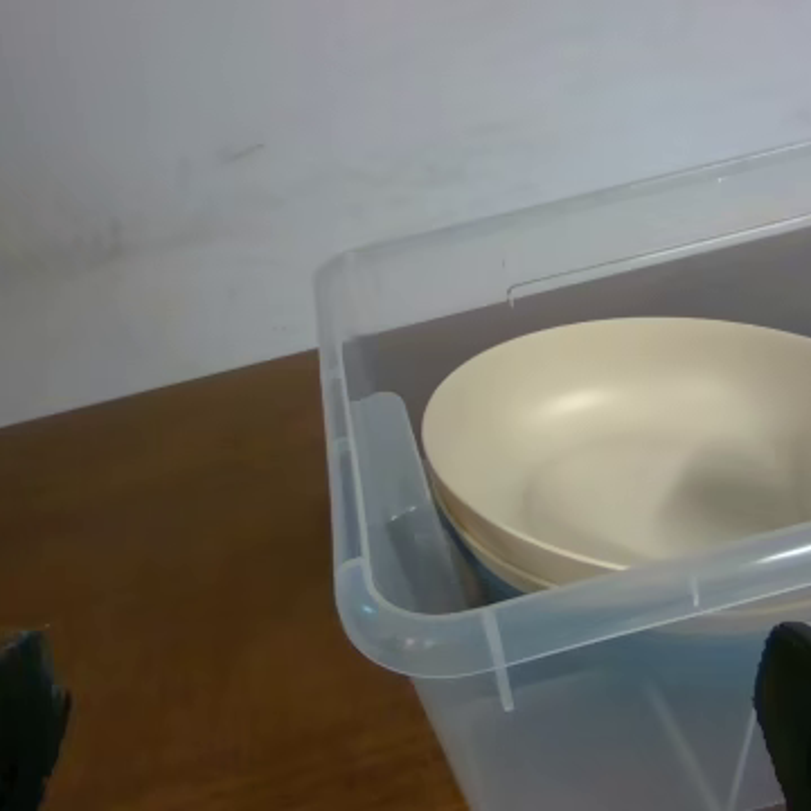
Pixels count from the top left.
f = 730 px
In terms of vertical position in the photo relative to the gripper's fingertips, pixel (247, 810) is further down.
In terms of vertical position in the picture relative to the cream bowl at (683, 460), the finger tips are further down.
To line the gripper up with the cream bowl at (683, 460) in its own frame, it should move 128 millimeters to the right and 106 millimeters down.
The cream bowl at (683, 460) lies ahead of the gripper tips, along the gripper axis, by 235 millimeters.
